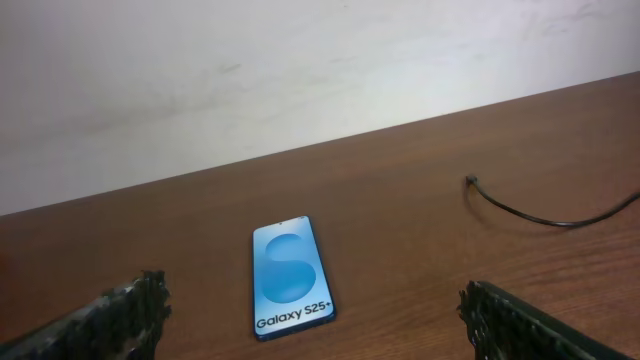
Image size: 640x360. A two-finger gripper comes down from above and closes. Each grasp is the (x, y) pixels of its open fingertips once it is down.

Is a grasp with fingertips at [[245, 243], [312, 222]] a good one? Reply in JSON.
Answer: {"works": false, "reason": "off_balance"}

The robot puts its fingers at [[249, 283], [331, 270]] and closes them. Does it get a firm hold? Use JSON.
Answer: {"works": true}

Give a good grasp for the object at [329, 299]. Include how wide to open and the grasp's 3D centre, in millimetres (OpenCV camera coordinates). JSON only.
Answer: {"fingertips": [[247, 280], [328, 258]], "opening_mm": 90, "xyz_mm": [-35, 96, 352]}

